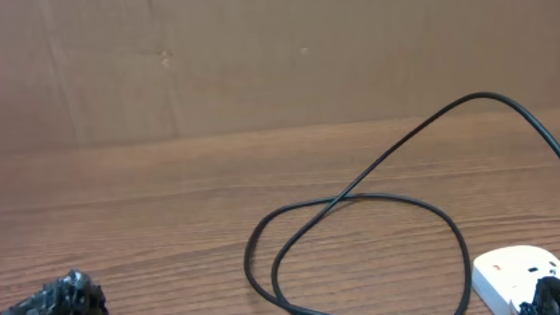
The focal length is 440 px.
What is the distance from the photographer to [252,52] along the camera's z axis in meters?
0.601

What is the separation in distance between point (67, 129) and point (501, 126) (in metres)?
0.617

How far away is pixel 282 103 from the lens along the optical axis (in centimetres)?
63.1

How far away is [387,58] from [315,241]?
31.2 centimetres

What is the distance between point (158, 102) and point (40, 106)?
0.168m

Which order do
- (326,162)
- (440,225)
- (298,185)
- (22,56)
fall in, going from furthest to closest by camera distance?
1. (22,56)
2. (326,162)
3. (298,185)
4. (440,225)

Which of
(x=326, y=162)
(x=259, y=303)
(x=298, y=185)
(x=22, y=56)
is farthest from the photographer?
(x=22, y=56)

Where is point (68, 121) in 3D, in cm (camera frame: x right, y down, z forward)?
(-30.3, -5.3, 65.7)

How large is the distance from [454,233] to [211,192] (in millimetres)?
267

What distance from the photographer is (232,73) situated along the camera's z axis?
61.5cm

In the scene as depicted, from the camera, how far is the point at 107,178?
1.857 ft

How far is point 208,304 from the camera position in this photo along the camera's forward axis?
1.164ft

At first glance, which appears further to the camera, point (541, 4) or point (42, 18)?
point (42, 18)

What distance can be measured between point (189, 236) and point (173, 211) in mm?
56

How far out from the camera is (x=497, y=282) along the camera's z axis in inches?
11.77

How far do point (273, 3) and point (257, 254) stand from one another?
13.26 inches

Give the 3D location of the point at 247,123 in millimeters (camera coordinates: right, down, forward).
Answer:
(-46, -50, 647)

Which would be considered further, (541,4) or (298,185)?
(541,4)

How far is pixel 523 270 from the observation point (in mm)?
302

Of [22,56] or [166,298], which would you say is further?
[22,56]

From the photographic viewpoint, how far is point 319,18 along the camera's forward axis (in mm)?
574

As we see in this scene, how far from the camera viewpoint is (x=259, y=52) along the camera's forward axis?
60.0 cm

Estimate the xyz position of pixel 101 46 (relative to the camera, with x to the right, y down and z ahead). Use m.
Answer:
(-0.240, -0.152, 0.606)
